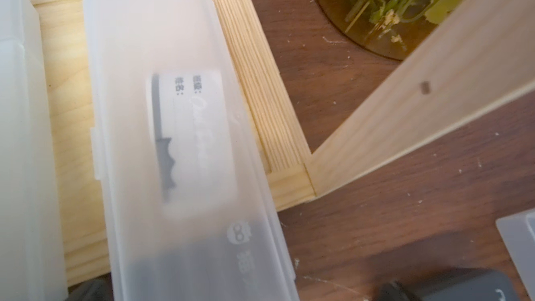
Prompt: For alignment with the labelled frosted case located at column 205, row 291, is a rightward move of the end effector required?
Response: no

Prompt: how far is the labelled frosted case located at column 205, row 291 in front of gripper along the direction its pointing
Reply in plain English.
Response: Ignoring sideways offset, the labelled frosted case located at column 205, row 291 is ahead of the fingertips along the gripper's axis by 0.01 metres.

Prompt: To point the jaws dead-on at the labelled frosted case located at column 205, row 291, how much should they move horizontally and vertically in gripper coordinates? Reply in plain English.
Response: To line the gripper up with the labelled frosted case located at column 205, row 291 in its own frame, it should move 0.02 metres left and 0.02 metres down.

